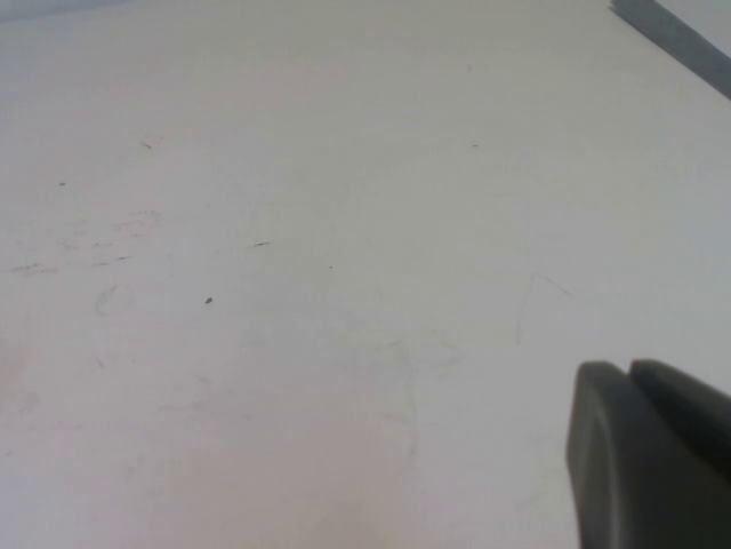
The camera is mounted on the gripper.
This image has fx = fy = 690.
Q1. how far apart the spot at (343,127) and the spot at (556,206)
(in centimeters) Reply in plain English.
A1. distance from the spot at (343,127) to the spot at (556,206) is roughly 16.3 cm

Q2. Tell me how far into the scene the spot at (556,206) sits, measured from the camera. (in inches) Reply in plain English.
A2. Along the camera's viewing axis, the spot at (556,206) is 14.7 in out.

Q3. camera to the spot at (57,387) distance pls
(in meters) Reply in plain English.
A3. In camera coordinates, the spot at (57,387) has a depth of 0.331 m.

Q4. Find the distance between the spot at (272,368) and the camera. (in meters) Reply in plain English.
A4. Along the camera's viewing axis, the spot at (272,368) is 0.319 m out.

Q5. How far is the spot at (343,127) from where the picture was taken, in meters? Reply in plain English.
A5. Relative to the camera, the spot at (343,127) sits at a depth of 0.467 m.

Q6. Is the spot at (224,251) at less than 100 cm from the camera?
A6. Yes.

